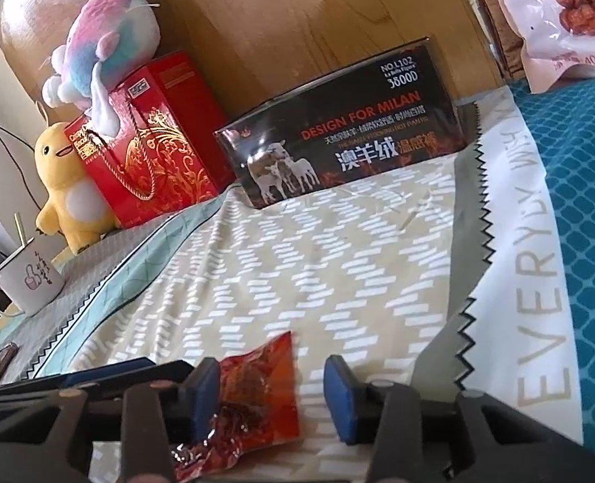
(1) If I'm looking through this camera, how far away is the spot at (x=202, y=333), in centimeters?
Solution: Close to 23.8 cm.
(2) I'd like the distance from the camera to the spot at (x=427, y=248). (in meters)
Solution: About 0.203 m.
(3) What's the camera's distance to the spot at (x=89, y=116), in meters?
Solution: The depth is 0.508 m.
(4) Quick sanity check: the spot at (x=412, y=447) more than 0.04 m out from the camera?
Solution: yep
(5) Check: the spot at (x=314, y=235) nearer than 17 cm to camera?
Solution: nope
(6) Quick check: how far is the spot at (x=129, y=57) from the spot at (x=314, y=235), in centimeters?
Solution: ~35.5 cm
